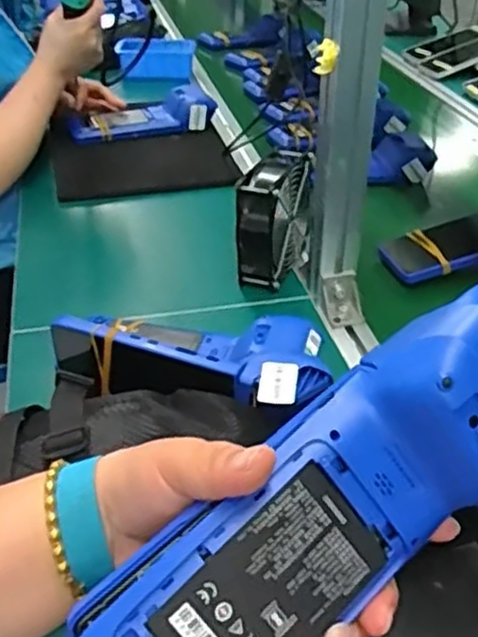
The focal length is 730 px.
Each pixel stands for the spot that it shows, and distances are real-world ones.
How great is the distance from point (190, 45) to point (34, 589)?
1.234 meters

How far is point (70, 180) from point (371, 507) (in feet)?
2.880

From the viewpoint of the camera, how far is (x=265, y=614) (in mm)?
295

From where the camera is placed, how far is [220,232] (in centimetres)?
96.1

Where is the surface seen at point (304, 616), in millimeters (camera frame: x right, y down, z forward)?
(27, 121, 298)

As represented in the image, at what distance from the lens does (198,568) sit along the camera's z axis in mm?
287

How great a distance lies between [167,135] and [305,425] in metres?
0.884

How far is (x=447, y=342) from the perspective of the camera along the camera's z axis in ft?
0.958

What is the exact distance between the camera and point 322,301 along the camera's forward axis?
737 mm

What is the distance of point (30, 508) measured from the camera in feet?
1.149

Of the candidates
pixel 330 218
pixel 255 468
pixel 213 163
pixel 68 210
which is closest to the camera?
pixel 255 468

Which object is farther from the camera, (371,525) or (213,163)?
(213,163)

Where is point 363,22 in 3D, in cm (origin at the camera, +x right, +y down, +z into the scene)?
(10.4, -24.9, 59.6)

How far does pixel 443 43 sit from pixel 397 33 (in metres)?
0.216

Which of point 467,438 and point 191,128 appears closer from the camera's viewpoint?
point 467,438

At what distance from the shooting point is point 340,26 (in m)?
0.606

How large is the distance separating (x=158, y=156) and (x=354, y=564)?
2.875ft

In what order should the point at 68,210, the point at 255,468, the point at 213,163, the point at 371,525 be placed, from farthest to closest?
the point at 213,163
the point at 68,210
the point at 371,525
the point at 255,468

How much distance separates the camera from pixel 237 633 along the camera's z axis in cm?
29.0

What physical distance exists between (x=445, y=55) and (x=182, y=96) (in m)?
0.729

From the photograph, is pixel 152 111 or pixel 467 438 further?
pixel 152 111

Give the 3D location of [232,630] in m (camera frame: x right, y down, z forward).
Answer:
(-0.002, 0.122, 0.290)

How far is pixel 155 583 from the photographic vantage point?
283 millimetres
